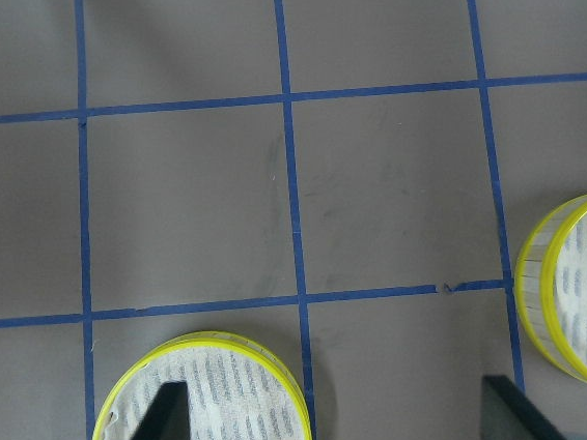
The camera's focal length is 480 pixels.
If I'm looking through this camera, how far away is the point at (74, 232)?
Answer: 55.7cm.
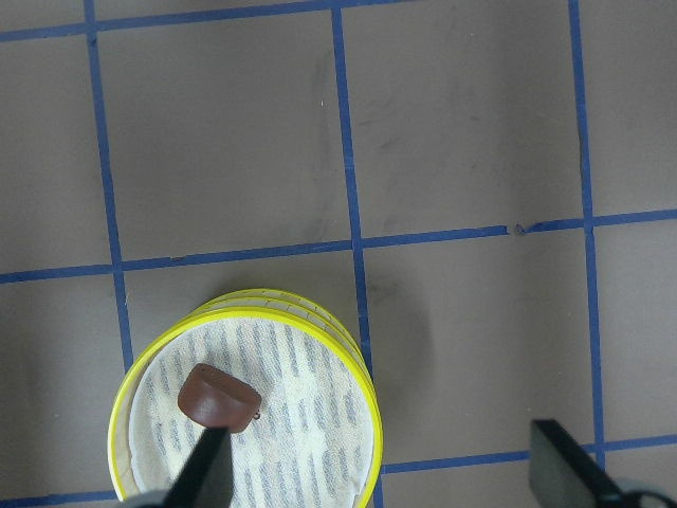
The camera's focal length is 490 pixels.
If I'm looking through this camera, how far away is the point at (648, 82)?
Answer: 49.2cm.
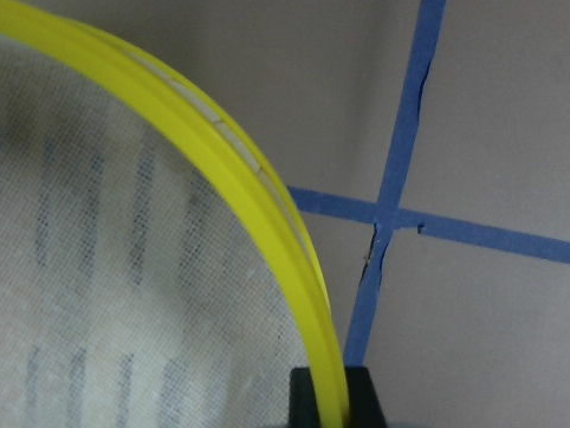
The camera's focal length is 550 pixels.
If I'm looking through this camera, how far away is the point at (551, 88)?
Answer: 22.5cm.
